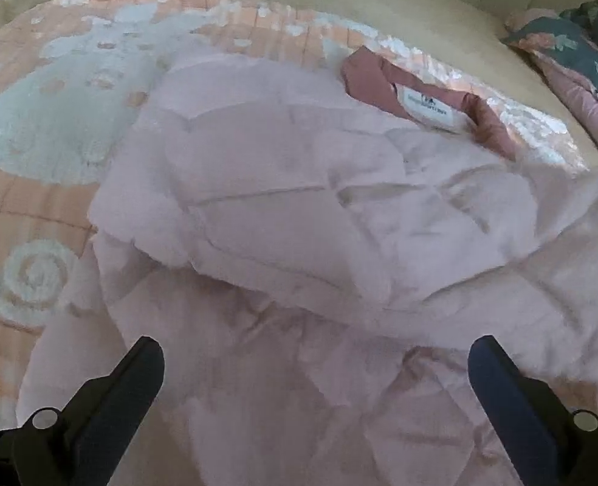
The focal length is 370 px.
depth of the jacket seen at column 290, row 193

roughly 20.5 centimeters

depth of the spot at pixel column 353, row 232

roughly 19.8 centimeters

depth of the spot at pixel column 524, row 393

roughly 7.3 centimeters

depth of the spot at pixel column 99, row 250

roughly 19.2 centimeters

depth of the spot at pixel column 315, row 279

roughly 18.5 centimeters

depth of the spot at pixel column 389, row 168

roughly 22.9 centimeters

